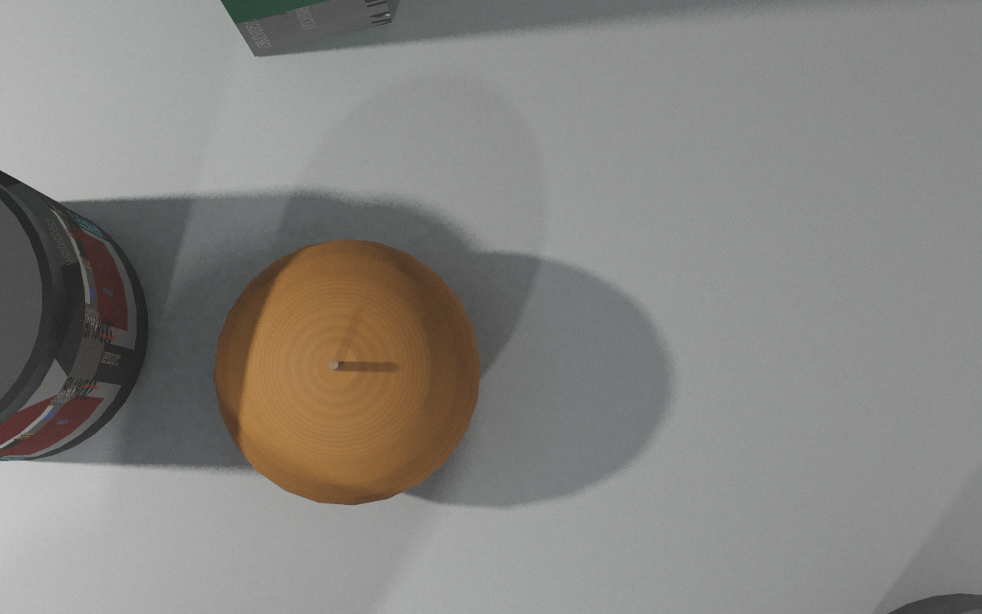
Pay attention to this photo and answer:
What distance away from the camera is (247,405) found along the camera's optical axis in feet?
1.383

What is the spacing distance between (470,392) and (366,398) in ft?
0.108

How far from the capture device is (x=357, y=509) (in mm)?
476

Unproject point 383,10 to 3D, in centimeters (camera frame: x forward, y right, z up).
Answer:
(47.2, -3.1, 8.5)

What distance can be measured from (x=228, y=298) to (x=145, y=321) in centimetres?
2.5

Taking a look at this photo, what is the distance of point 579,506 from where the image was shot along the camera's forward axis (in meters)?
0.476

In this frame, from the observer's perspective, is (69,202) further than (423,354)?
Yes

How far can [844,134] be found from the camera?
485 millimetres

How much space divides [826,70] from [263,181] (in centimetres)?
16.9

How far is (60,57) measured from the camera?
1.599 ft

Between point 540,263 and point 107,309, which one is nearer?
point 107,309

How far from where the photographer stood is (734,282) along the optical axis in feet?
1.580

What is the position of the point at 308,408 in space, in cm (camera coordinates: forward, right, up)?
(41.4, -4.6, -2.6)

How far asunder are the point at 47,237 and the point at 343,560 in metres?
0.137

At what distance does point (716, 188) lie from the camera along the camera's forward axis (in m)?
0.484

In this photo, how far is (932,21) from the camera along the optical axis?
488mm

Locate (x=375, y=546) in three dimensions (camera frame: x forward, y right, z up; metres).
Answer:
(0.475, -0.033, -0.069)

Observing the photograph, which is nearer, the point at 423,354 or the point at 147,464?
the point at 423,354

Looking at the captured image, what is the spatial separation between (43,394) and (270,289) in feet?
0.210

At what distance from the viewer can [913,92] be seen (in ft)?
1.596
